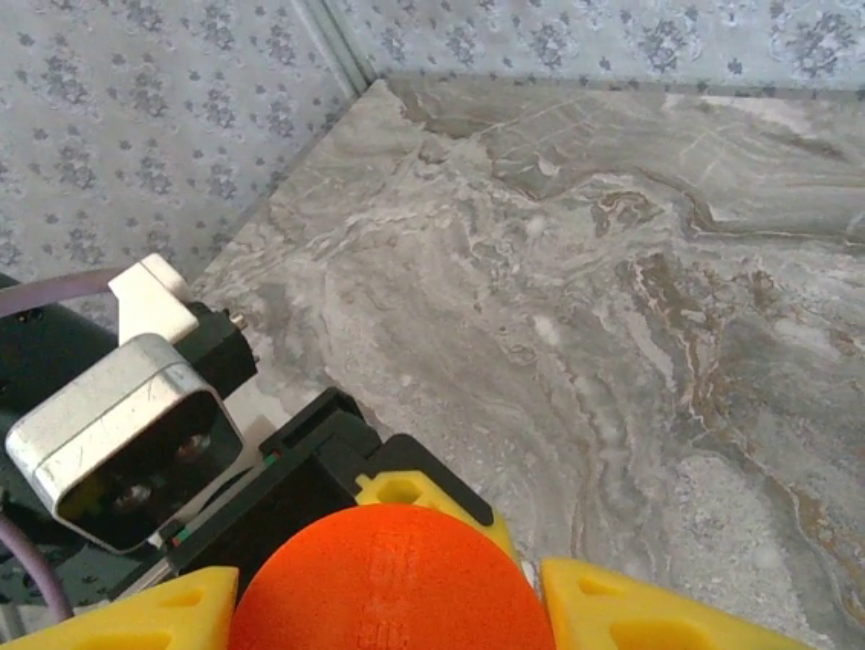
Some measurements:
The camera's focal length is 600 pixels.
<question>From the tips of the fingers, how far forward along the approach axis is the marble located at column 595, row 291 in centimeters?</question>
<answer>~35.0 centimetres</answer>
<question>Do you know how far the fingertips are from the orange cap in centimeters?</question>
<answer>~1.2 centimetres</answer>
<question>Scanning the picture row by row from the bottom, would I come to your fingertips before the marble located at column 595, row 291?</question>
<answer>yes</answer>
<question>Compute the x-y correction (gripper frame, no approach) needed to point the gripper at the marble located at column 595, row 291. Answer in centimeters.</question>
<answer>16.0 centimetres to the right; 6.4 centimetres down</answer>
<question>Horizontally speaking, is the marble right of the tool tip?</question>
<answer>yes</answer>
